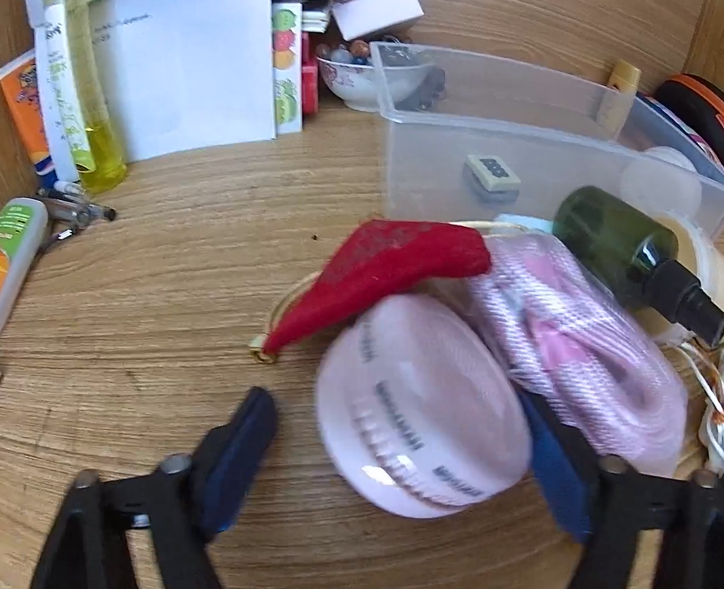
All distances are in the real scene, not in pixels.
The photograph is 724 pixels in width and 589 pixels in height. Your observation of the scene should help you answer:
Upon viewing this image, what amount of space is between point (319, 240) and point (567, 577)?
0.188m

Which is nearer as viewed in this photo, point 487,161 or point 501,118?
point 487,161

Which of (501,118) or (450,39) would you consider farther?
(450,39)

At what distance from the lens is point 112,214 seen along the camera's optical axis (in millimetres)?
192

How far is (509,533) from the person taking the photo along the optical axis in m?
0.094

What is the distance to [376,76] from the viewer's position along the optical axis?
156 mm

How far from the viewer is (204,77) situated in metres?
0.208

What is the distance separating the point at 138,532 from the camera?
0.087 m

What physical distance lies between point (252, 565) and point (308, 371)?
7.7cm

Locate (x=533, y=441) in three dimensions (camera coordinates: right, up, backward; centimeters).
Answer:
(4.6, -4.0, -8.3)

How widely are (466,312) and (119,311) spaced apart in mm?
161

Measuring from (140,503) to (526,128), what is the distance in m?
0.176

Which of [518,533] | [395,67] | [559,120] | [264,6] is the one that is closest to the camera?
[518,533]

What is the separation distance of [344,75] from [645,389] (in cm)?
28.9

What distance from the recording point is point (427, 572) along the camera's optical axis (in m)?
0.087

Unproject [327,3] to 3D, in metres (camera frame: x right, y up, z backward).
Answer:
(-0.033, 0.226, -0.207)

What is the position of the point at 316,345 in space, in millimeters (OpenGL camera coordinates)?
(-18, -21, -143)

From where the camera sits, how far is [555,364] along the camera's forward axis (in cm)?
9.2

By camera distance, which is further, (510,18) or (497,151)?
(510,18)

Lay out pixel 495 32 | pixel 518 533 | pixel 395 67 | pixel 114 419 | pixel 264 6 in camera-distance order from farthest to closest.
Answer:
pixel 495 32, pixel 395 67, pixel 264 6, pixel 114 419, pixel 518 533

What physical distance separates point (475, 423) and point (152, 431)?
0.388 feet

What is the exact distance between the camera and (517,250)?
11.1 centimetres

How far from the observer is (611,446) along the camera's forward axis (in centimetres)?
7.9
